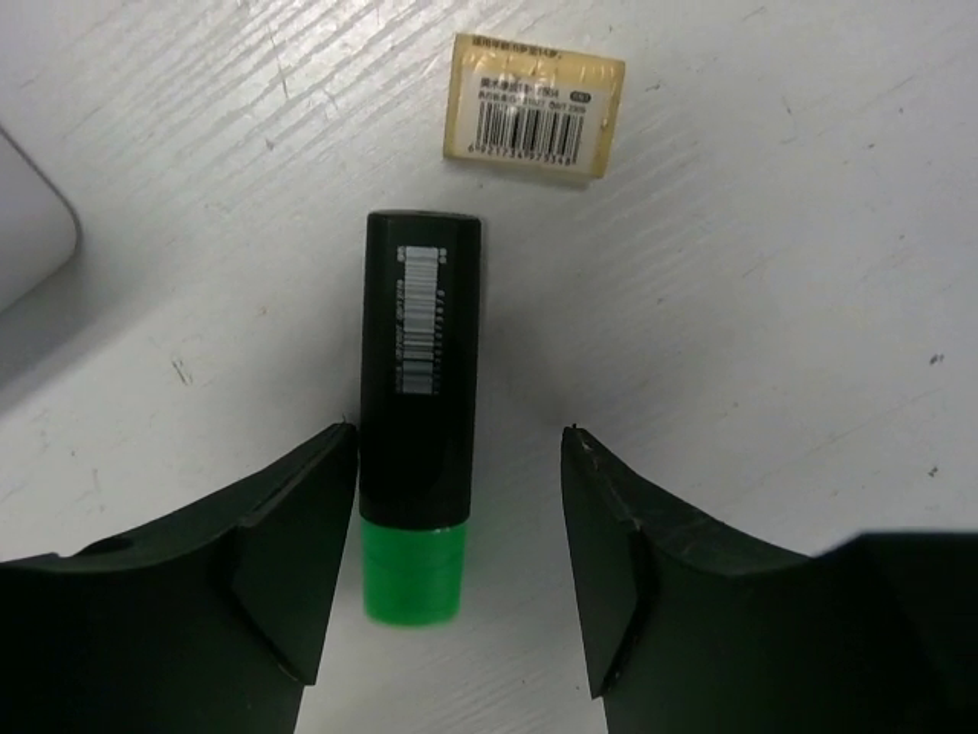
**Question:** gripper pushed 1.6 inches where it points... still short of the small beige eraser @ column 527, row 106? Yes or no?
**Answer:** No.

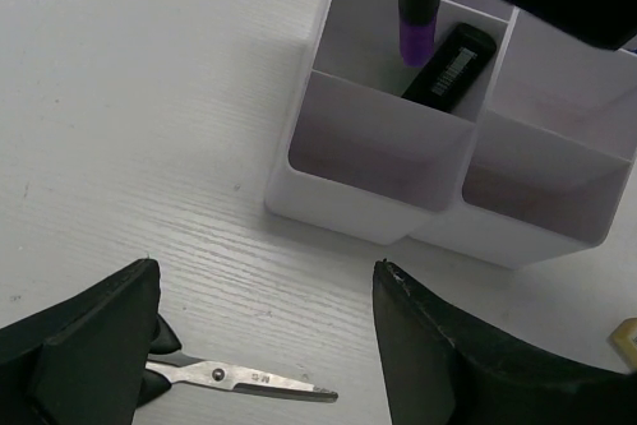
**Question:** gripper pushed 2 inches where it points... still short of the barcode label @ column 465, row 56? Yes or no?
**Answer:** Yes.

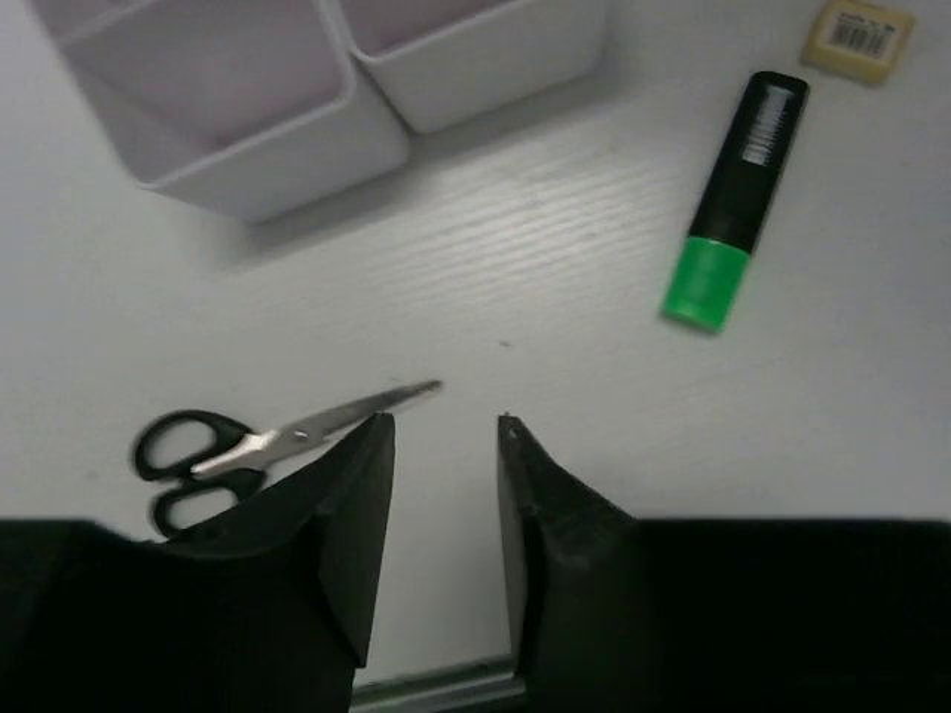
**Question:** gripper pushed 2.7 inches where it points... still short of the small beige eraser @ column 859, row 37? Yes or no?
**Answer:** Yes.

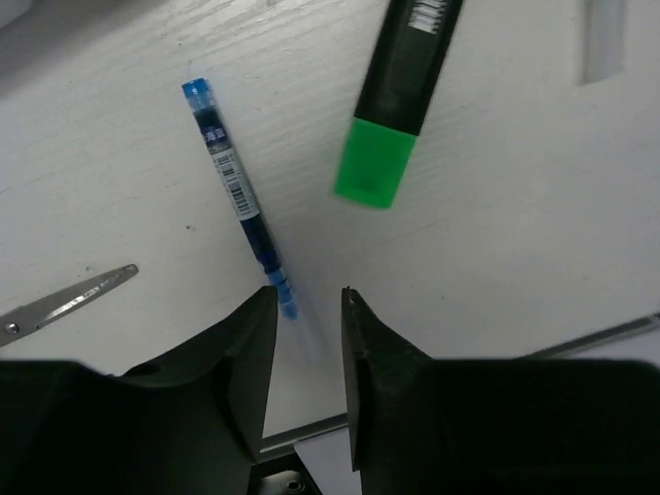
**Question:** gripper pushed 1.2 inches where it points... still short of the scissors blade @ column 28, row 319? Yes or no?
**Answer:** No.

